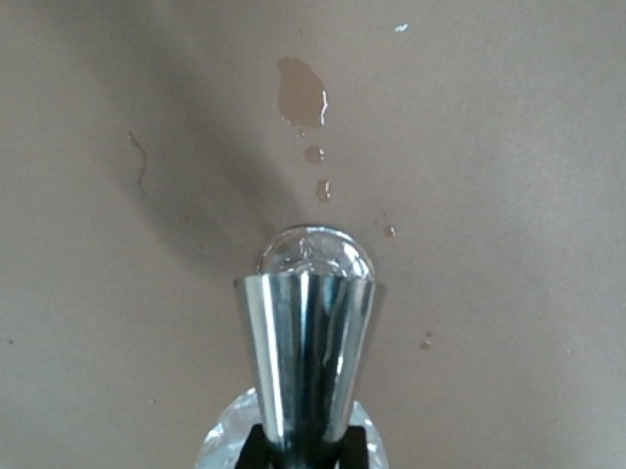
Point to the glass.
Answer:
[318,255]

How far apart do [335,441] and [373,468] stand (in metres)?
0.119

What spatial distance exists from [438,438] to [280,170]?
0.237 metres

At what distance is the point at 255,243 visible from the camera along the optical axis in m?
0.321

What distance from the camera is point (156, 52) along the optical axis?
26.9 cm

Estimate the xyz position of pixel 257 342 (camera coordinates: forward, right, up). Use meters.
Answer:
(0.135, -0.013, -0.027)

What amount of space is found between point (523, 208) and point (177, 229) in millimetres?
193

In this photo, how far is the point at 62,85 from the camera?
28.1 centimetres

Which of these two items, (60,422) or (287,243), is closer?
(287,243)

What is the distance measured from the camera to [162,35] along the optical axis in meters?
0.265

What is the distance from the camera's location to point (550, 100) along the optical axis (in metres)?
0.265

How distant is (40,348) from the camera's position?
0.378 meters

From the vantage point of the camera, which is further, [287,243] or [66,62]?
[287,243]

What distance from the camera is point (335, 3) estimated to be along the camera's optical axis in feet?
0.825

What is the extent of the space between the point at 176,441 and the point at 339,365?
33.4cm

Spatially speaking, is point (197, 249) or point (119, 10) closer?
point (119, 10)

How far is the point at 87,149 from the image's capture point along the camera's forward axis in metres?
0.298

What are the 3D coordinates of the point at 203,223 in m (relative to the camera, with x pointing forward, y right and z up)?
(0.316, -0.061, 0.006)
